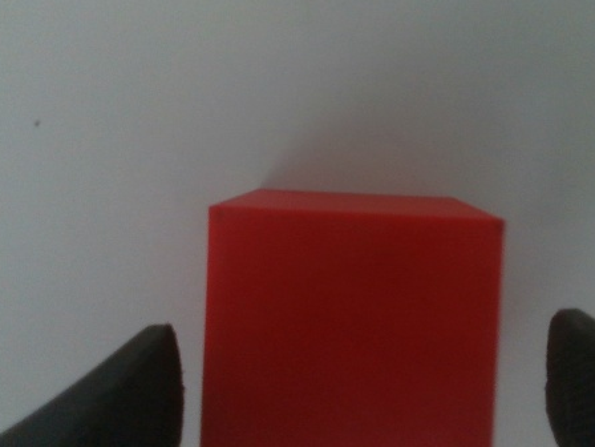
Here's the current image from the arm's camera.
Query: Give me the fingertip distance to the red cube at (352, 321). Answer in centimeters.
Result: 1.7 centimeters, roughly.
